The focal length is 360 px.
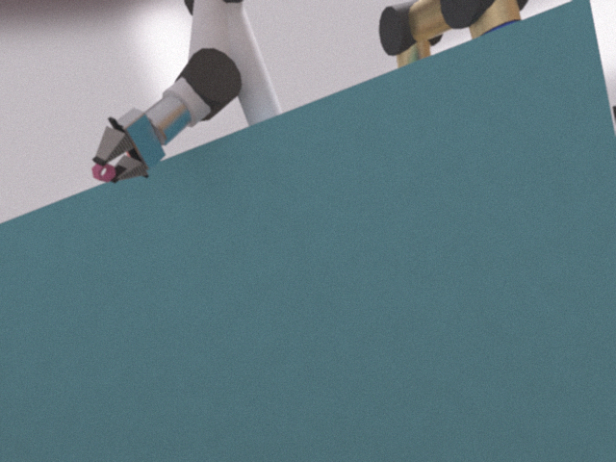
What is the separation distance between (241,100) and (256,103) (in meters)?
0.04

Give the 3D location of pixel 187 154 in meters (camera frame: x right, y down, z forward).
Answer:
(-0.221, -0.140, 0.653)

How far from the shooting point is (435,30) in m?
0.67

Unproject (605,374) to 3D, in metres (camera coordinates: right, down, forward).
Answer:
(0.455, 0.220, 0.545)

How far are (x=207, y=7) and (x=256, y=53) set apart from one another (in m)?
0.10

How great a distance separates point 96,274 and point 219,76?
0.50 metres

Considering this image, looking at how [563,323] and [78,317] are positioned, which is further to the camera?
[78,317]

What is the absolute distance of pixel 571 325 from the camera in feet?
1.78

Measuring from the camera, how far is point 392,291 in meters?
0.61

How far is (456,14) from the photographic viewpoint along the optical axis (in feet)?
1.90

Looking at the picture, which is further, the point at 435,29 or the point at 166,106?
the point at 435,29

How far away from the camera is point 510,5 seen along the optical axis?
53.9 centimetres

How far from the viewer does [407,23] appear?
0.71m

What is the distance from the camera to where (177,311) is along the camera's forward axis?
2.415ft

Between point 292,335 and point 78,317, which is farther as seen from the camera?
point 78,317

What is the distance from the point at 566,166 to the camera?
0.50 m

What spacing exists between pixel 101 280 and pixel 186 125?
41.7 cm
